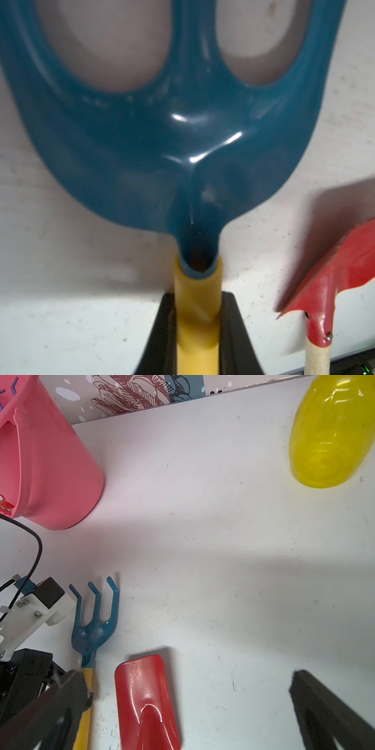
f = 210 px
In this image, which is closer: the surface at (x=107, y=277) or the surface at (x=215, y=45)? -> The surface at (x=215, y=45) is nearer.
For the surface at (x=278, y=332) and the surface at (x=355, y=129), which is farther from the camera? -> the surface at (x=278, y=332)
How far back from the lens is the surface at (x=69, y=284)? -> About 8.1 cm.
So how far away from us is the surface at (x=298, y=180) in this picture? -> It's about 7.8 cm away.
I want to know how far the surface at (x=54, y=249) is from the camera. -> Approximately 7.1 cm.
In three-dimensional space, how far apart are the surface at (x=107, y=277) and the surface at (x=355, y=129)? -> The distance is about 10.4 cm.
